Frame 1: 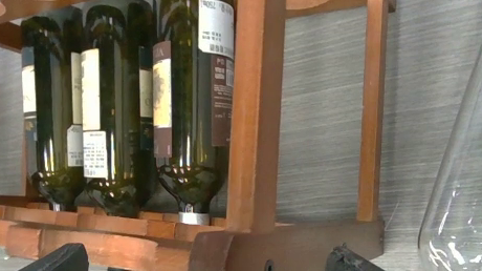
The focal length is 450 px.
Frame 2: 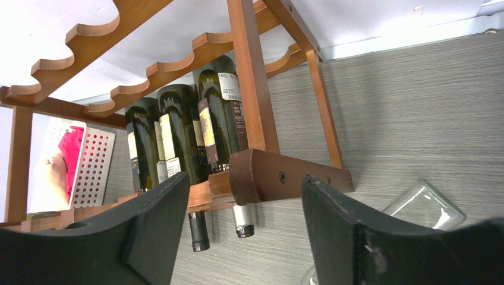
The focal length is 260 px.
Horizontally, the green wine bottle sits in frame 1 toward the left.
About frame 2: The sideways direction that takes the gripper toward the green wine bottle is left.
